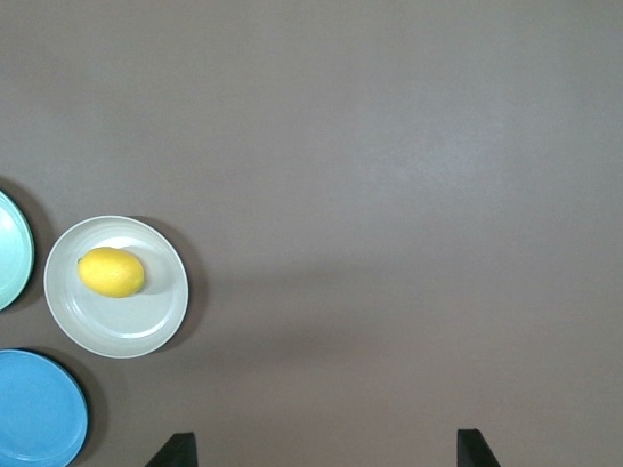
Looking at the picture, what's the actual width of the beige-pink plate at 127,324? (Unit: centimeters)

19.7

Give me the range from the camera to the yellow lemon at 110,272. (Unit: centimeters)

54.7

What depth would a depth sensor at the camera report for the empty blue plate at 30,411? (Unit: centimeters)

64.0

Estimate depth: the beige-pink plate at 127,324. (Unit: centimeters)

61.4

